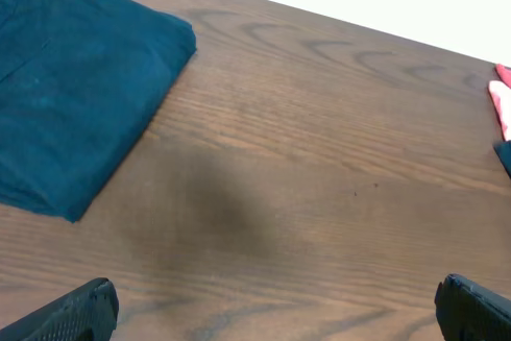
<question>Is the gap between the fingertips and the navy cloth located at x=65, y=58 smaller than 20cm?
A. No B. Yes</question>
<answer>A. No</answer>
